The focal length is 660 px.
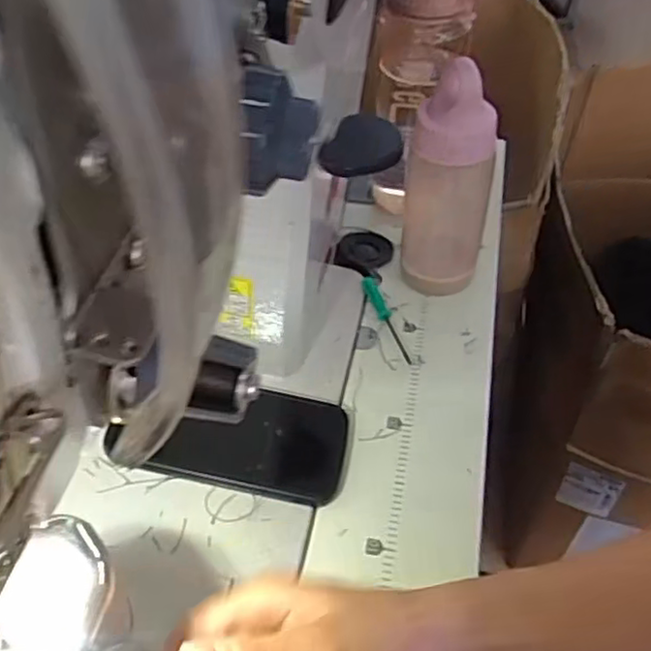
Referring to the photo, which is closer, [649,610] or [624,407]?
[649,610]

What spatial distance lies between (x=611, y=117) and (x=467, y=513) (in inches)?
39.15

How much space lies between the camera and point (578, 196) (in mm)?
1296

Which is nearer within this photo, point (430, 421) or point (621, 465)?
point (430, 421)

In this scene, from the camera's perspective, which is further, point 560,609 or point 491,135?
point 491,135

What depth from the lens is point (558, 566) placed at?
363 millimetres

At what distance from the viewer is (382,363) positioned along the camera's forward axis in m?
0.54

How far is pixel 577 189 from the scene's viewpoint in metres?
1.29

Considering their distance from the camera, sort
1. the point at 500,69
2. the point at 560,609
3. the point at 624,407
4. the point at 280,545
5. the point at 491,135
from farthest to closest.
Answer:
the point at 500,69 > the point at 624,407 > the point at 491,135 > the point at 280,545 > the point at 560,609

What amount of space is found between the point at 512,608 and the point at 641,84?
1.10 meters

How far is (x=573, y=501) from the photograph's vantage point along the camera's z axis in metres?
0.96

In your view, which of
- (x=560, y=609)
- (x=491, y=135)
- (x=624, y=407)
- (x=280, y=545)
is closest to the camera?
(x=560, y=609)

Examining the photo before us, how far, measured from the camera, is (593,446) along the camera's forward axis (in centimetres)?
86.5

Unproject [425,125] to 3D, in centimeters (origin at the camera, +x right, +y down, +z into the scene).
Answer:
(7.4, -14.7, 48.8)

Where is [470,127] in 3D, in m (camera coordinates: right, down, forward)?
(0.105, -0.143, 0.480)

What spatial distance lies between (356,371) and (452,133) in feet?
0.65

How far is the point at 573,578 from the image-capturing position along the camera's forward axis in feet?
1.16

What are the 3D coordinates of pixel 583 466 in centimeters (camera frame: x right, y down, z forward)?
(35.0, 19.1, 90.1)

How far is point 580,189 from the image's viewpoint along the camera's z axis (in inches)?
50.81

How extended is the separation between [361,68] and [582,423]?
0.54 meters

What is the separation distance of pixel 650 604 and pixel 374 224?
0.41 m

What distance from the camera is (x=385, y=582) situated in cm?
42.4

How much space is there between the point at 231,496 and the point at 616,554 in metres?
0.24
